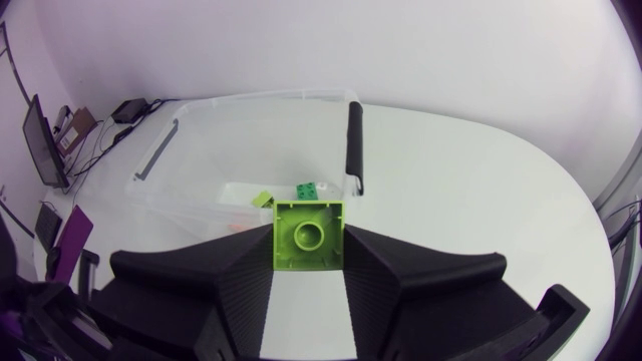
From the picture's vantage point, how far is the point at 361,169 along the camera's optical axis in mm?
186

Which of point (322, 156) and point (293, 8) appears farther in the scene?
point (293, 8)

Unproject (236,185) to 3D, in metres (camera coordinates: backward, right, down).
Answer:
(-0.431, -0.148, 0.031)

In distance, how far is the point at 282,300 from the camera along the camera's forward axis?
28.0cm

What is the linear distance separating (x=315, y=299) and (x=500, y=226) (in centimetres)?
32.9

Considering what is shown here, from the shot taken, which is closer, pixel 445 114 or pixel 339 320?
pixel 339 320

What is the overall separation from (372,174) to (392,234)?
0.119 m

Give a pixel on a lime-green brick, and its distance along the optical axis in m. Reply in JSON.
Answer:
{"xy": [309, 236], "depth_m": 0.100}

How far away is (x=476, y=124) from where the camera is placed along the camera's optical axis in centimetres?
44.9

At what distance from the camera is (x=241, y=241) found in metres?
0.072

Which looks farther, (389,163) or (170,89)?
(170,89)

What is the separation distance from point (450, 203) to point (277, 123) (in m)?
0.313

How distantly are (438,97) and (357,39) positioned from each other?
23.6 cm

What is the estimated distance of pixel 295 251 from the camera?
9.9cm

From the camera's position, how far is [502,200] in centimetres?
31.4

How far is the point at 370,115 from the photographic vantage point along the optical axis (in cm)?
51.4

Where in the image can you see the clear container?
[252,111]

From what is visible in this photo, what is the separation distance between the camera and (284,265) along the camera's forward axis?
0.315ft

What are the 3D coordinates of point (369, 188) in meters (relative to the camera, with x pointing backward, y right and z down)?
(-0.384, 0.099, 0.033)
